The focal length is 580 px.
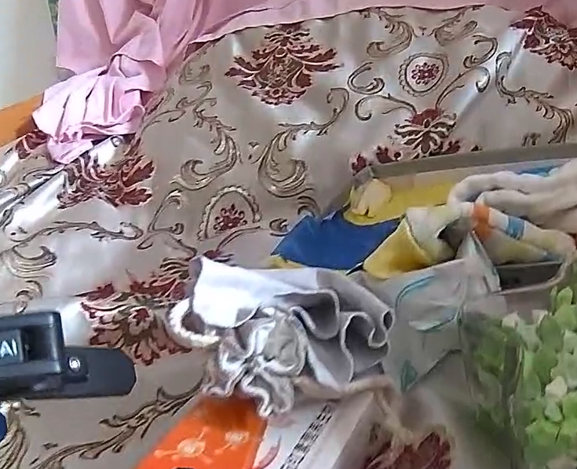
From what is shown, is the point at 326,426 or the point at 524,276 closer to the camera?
the point at 326,426

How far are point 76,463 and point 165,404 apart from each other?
6.9 centimetres

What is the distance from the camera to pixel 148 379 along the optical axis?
14.86 inches

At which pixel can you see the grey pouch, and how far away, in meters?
[290,346], 0.248 meters

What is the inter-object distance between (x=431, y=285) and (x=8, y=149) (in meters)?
0.782

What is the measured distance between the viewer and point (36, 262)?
482 mm

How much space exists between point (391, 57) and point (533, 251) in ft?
1.577

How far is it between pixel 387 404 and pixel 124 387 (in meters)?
0.148

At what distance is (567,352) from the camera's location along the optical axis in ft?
0.769

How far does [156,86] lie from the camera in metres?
0.994

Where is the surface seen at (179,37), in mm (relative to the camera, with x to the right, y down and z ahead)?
(-217, -380, 1066)

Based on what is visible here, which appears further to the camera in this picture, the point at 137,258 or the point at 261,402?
the point at 137,258

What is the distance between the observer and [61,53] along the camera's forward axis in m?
1.196

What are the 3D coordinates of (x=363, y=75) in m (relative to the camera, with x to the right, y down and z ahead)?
(0.089, -0.204, 0.719)

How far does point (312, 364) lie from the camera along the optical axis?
0.247m

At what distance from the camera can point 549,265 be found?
312 millimetres

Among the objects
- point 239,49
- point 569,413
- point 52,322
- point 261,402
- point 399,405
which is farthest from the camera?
point 239,49

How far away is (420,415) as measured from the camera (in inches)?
11.57
